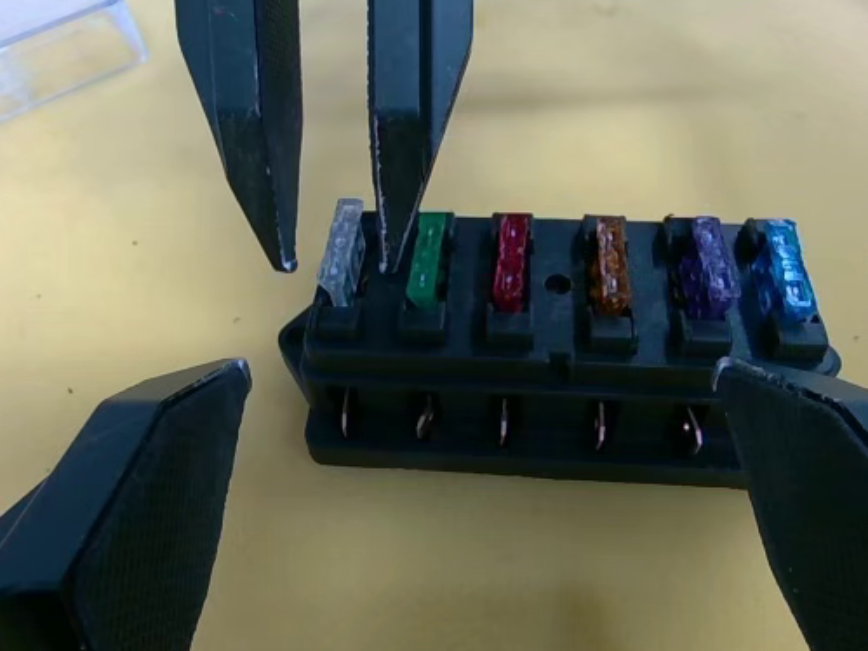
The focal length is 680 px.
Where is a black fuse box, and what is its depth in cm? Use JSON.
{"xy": [461, 385], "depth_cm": 12.4}
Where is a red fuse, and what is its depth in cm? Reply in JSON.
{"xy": [508, 293], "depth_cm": 12.3}
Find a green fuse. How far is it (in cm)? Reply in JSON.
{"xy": [423, 281], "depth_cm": 12.6}
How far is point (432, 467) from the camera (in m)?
0.135
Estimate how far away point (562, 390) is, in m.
0.123
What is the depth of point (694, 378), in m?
0.120
